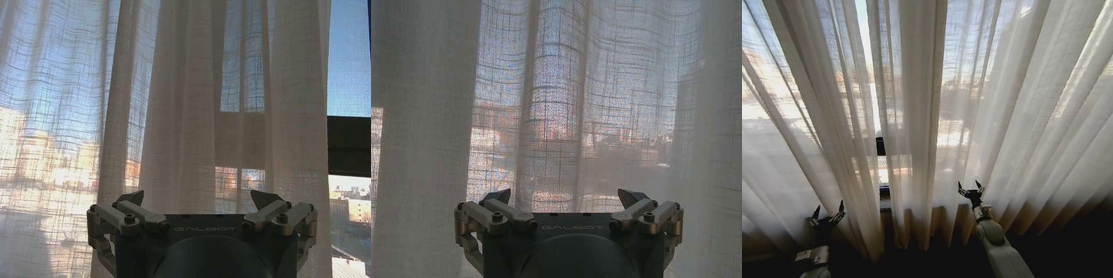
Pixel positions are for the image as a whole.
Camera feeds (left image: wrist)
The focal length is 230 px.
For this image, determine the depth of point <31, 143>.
about 20.9 in

